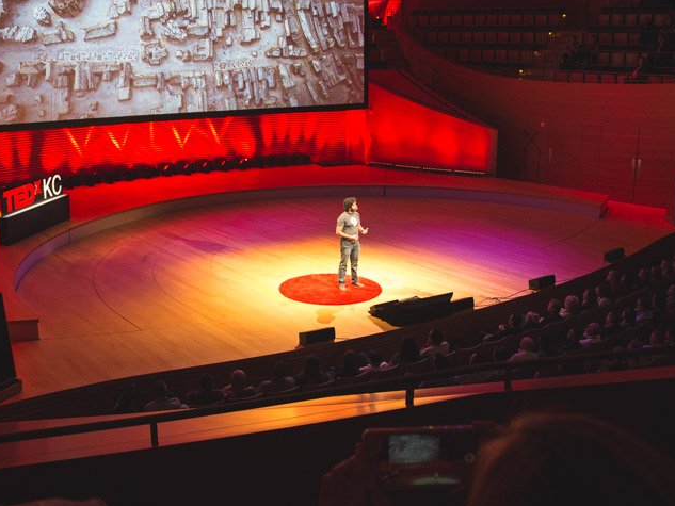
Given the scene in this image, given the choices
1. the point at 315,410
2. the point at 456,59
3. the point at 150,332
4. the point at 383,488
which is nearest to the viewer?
the point at 383,488

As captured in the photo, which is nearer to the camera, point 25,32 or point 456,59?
point 25,32

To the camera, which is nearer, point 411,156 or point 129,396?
point 129,396

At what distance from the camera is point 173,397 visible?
272 inches

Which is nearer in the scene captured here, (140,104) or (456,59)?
(140,104)

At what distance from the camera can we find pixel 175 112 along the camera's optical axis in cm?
1342

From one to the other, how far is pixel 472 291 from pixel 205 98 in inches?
243

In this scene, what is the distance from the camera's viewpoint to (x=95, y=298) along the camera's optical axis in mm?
9958

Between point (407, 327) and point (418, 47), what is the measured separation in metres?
12.3

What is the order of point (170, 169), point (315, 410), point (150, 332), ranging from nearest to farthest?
point (315, 410) < point (150, 332) < point (170, 169)

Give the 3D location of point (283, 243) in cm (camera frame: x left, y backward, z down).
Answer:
(89, -1276, -16)

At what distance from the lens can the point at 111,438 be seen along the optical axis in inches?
125

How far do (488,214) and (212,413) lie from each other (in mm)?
12051

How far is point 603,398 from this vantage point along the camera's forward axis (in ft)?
11.5

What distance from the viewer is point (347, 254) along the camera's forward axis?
33.9 ft

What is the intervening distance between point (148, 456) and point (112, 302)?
23.9 feet

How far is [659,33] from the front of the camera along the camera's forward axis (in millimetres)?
16884

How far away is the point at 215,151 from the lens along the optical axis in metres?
18.2

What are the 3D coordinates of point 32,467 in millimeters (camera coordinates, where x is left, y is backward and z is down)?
(1060, -2707, 744)

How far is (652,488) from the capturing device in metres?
0.87

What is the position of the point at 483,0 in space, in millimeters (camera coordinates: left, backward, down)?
(-4004, -21468, -6950)

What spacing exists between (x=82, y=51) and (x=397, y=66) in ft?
31.1

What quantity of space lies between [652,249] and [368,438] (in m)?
12.0
